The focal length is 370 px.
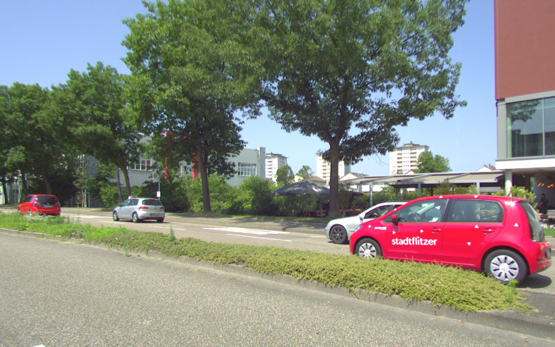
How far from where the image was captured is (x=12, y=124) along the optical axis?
45.6 m

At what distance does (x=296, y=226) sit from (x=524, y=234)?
523 inches

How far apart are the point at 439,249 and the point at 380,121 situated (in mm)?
14066

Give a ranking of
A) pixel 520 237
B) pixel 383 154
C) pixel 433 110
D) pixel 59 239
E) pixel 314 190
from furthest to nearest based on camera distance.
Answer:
1. pixel 314 190
2. pixel 383 154
3. pixel 433 110
4. pixel 59 239
5. pixel 520 237

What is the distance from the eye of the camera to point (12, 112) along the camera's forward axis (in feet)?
158

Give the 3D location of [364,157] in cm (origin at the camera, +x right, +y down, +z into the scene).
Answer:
(529, -96, 2242)

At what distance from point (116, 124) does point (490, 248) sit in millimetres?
37575

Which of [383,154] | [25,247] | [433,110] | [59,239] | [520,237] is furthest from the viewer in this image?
[383,154]

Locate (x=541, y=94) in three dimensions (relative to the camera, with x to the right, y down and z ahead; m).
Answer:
(14.55, -4.23, 20.23)

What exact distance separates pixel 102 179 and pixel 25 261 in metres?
53.7

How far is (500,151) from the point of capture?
21.6 metres

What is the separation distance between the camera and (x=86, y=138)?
1275 inches

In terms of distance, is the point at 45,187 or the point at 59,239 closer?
the point at 59,239

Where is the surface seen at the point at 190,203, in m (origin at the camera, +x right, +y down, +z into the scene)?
(-10.76, 3.61, 45.70)

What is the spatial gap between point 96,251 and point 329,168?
13.5 metres

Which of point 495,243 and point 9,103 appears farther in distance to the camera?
point 9,103

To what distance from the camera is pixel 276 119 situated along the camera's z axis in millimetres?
24583

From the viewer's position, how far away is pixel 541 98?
2035 cm

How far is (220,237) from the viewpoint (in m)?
13.7

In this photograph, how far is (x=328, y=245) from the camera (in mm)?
11603

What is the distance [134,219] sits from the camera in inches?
832

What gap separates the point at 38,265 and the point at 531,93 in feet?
78.7

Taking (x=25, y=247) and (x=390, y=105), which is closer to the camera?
(x=25, y=247)
